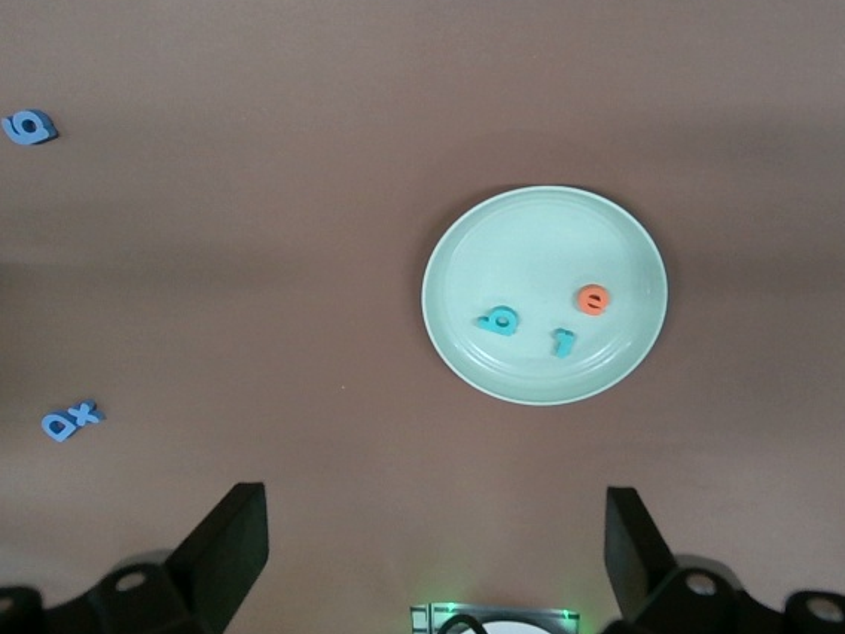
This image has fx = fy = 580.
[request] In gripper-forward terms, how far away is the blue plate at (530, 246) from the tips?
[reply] 0.312 metres
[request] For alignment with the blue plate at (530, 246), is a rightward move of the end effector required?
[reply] yep
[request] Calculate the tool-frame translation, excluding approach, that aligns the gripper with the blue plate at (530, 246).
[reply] 0.055 metres to the right, 0.059 metres up
